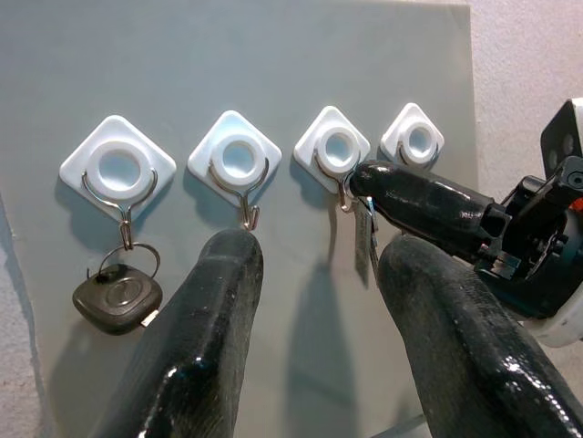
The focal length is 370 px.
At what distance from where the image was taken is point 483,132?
0.287 metres

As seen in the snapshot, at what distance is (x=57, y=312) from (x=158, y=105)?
0.107 m

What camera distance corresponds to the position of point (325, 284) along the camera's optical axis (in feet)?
0.741

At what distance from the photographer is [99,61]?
169 millimetres

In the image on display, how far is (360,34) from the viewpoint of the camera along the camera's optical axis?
0.228m

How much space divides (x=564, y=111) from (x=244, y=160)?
150 mm

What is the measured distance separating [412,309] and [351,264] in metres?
0.150

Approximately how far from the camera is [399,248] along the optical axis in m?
0.097

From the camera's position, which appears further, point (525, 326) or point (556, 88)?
point (556, 88)

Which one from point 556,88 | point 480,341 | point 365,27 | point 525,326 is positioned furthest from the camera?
point 556,88

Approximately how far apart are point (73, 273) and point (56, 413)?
0.219 feet

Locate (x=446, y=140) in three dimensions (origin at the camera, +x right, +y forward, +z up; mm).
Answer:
(108, 264, 55)

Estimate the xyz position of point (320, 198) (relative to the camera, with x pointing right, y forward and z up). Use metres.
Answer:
(0.015, 0.222, 0.012)

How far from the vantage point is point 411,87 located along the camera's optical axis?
9.72 inches

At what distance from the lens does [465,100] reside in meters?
0.272

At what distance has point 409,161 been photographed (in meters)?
0.241

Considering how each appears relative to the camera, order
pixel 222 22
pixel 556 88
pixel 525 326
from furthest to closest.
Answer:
pixel 556 88 > pixel 222 22 > pixel 525 326

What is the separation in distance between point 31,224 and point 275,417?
0.531ft

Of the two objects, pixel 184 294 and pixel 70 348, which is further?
pixel 70 348

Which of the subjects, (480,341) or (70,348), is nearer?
(480,341)

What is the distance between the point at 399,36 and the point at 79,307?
0.780 ft

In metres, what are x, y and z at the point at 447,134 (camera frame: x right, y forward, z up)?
(0.109, 0.265, 0.060)

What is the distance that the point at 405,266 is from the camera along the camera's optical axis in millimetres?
89
